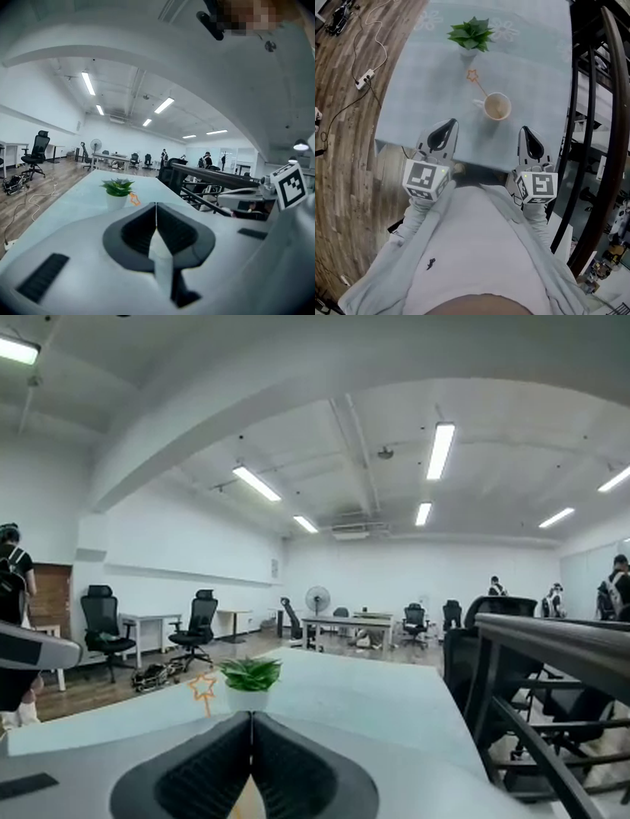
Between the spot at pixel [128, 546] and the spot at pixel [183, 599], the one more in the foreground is the spot at pixel [128, 546].
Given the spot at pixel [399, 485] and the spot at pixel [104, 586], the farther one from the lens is the spot at pixel [399, 485].
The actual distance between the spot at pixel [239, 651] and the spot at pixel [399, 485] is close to 4.85 m.
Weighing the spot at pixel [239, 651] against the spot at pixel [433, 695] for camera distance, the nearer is the spot at pixel [433, 695].
